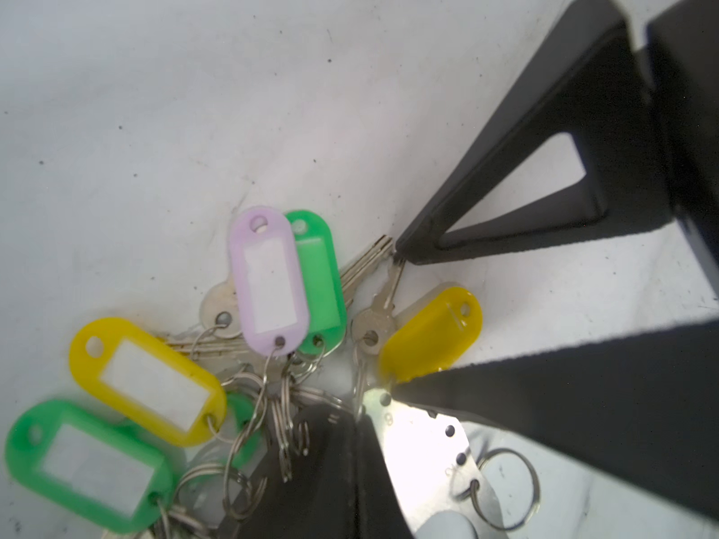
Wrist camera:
Find the depth of point column 293, row 478.
1. 2.5 in
2. 1.6 in
3. 6.0 in
4. 3.8 in

4.

So which is further, point column 169, row 500 or point column 418, row 147?
1. point column 418, row 147
2. point column 169, row 500

1.

Which object has the greater depth, point column 282, row 176 or point column 176, row 390?
1. point column 176, row 390
2. point column 282, row 176

2.

